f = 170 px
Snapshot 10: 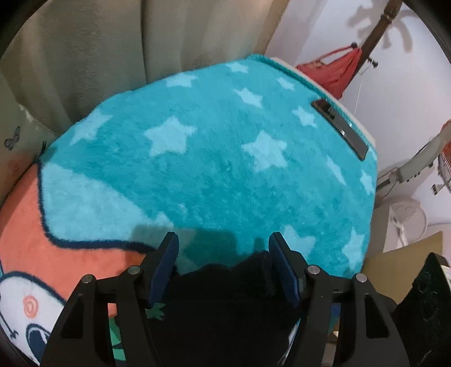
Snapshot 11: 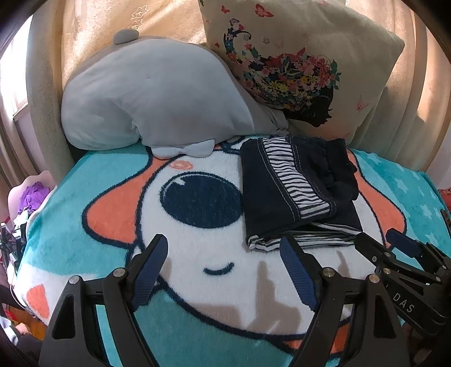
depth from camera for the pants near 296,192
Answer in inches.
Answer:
6.3
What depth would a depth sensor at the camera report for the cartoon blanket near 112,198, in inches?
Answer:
7.7
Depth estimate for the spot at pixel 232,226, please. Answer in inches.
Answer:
7.1
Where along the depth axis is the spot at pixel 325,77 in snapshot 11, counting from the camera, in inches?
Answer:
7.5
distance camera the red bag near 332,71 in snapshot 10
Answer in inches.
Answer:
15.3
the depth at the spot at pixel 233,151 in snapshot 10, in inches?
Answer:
7.1
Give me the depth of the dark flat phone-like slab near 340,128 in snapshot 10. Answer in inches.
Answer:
10.7
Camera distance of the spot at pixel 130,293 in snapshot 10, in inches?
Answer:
2.2
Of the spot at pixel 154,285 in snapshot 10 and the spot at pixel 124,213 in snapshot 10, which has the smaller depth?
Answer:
spot at pixel 154,285 in snapshot 10
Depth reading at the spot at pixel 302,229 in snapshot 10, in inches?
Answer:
6.1
